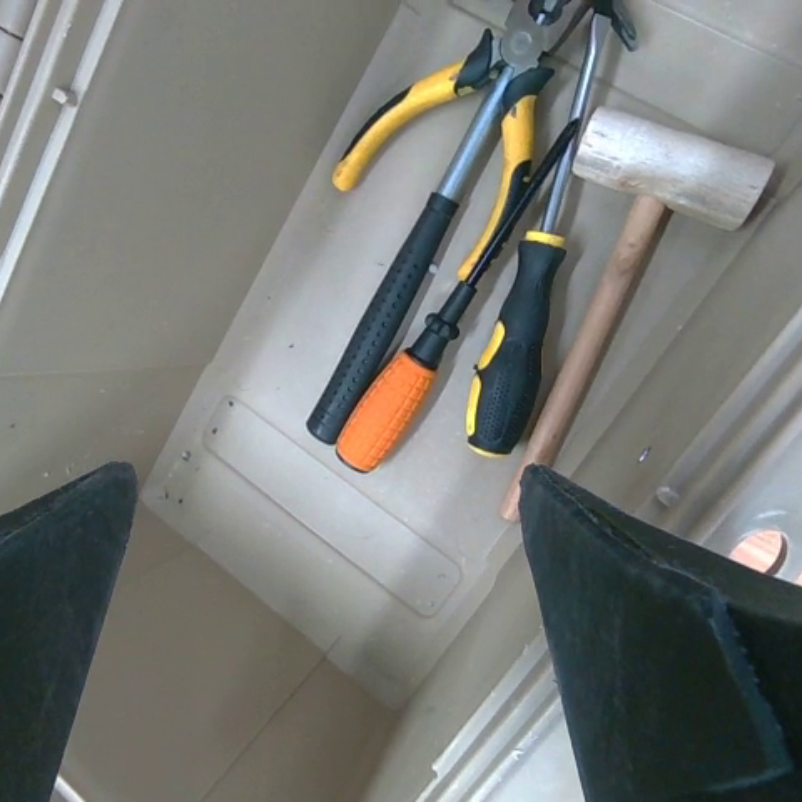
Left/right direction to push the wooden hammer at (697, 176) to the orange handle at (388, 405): left.
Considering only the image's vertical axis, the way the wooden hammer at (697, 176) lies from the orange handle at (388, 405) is up.
